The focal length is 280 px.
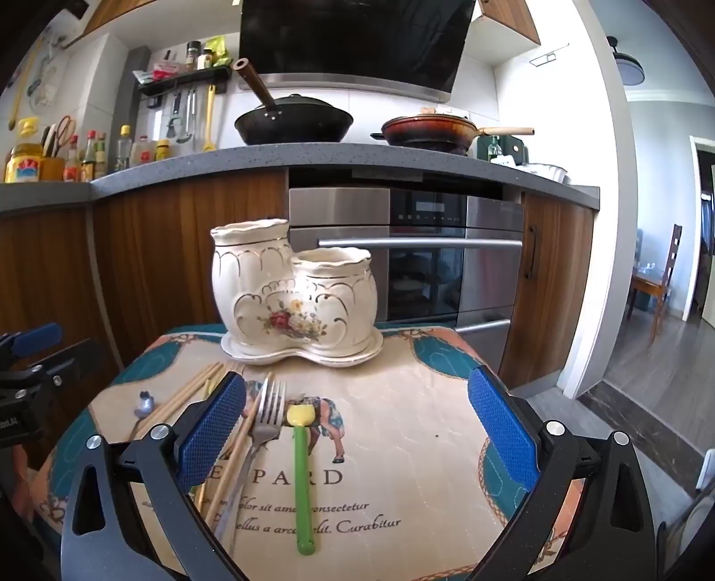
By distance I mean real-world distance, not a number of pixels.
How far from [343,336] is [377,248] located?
292 mm

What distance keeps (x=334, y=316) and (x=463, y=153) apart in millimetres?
805

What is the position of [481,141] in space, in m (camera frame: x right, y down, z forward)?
(0.521, -0.649, 0.945)

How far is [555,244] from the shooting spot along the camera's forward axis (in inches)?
26.80

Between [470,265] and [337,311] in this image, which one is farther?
[470,265]

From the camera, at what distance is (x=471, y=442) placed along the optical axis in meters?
0.177

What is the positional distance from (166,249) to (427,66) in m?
1.144

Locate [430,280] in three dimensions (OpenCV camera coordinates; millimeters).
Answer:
(164, -34, 608)

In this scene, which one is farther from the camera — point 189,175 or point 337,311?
point 189,175

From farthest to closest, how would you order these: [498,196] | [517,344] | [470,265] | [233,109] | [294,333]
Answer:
[233,109] > [517,344] > [498,196] > [470,265] > [294,333]

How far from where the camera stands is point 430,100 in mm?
975

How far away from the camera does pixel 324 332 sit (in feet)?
0.840

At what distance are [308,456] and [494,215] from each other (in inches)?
25.44

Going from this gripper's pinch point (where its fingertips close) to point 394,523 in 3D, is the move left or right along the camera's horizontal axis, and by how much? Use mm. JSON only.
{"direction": "right", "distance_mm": 20}

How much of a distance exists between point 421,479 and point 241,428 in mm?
145

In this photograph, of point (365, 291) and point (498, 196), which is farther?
point (498, 196)

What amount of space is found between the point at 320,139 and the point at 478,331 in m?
0.669

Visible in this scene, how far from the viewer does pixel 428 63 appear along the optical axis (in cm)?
80.4

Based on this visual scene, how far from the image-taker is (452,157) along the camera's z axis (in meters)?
0.503

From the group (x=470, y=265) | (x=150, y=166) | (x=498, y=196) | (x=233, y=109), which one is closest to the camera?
(x=150, y=166)

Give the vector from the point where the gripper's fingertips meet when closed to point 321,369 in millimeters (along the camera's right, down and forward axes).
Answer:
(-39, 42, 154)

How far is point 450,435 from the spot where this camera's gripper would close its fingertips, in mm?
117

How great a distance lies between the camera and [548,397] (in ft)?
2.900

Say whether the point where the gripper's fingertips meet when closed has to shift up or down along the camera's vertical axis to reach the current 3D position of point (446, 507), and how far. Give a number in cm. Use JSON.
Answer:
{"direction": "down", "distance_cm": 9.4}

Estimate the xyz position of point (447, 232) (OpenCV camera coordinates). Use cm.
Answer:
(19.9, -14.1, 58.2)

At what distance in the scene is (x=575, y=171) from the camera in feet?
2.411

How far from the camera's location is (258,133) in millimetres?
615
